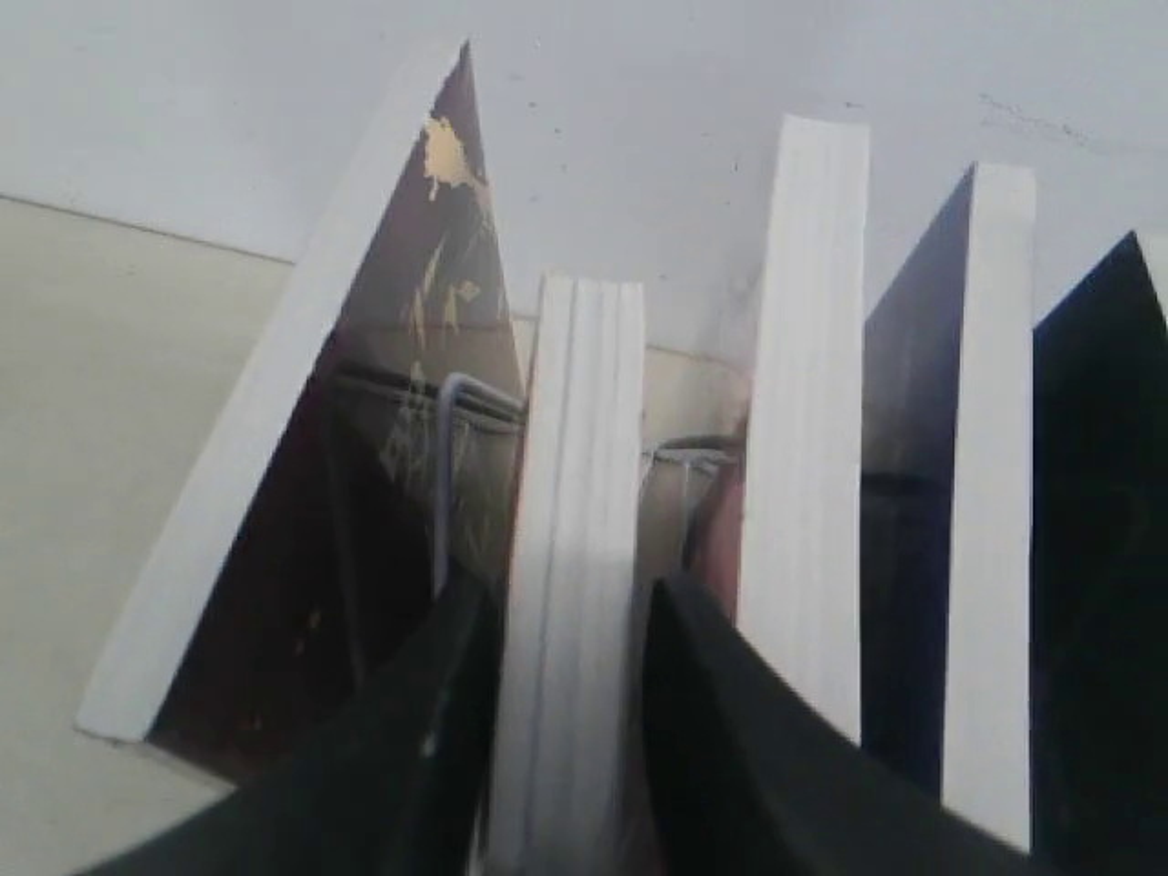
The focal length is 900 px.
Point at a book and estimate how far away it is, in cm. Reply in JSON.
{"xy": [561, 729], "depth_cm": 10.6}
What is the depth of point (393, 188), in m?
0.169
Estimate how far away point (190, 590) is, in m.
0.126
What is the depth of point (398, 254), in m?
0.175
